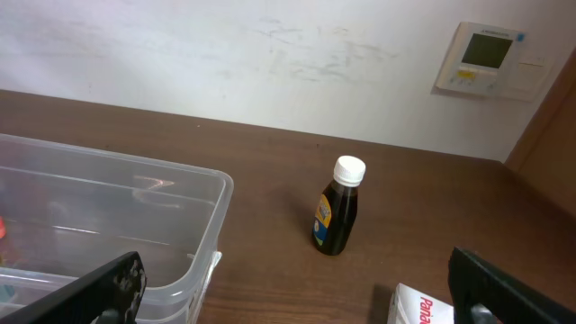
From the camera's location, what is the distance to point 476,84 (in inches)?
24.04

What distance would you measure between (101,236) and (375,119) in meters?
0.548

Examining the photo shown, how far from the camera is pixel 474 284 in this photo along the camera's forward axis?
2.98 inches

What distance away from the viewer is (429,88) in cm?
61.5

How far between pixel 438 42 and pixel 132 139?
602mm

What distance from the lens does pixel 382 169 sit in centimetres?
56.1

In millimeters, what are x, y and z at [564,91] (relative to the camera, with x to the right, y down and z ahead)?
(580, -144, 602)

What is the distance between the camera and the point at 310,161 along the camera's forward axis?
53.6 centimetres

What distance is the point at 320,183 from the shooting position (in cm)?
47.3

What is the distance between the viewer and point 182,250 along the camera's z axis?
0.992 feet

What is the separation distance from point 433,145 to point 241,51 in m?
0.481

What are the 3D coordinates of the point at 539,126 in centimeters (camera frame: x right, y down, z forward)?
(56.4, -7.6, 64.2)

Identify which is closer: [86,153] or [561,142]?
[86,153]

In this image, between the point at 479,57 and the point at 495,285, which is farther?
the point at 479,57

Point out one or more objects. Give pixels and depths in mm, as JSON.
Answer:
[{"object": "white box", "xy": [423, 309], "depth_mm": 257}]

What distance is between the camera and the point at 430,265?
0.352 m

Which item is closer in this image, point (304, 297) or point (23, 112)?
point (304, 297)

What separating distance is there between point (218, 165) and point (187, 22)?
279 millimetres
